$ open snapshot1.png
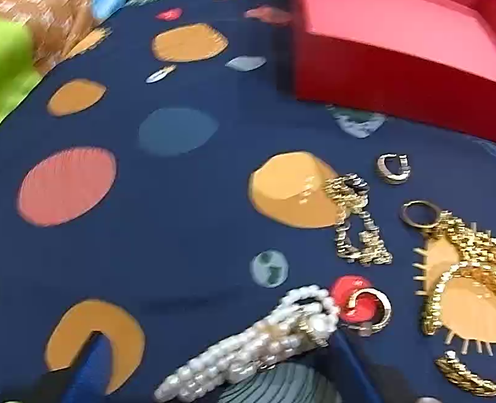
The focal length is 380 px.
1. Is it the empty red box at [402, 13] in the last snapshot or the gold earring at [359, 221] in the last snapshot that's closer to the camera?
the gold earring
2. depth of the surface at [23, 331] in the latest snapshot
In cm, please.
11.2 centimetres
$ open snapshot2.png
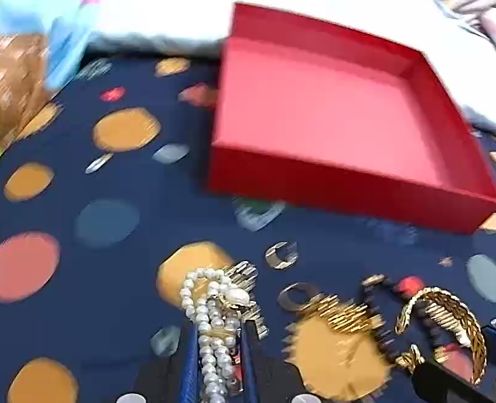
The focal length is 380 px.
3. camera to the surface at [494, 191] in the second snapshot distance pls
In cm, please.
27.4 centimetres
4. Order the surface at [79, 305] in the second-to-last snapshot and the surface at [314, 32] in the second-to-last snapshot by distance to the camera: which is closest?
the surface at [79, 305] in the second-to-last snapshot
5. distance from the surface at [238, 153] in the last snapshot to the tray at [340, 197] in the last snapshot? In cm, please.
8.1 centimetres
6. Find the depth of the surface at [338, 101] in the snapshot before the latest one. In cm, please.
21.3 centimetres
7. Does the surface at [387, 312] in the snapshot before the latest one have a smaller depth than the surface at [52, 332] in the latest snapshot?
yes
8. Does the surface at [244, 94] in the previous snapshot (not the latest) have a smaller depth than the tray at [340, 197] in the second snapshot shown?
yes
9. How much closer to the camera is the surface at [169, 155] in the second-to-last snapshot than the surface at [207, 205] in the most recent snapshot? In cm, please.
7.9 centimetres
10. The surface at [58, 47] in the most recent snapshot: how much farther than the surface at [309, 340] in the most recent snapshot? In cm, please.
14.7 centimetres
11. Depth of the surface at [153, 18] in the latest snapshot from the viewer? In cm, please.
42.3 centimetres
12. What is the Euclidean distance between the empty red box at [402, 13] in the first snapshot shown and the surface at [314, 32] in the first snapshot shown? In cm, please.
19.6 centimetres
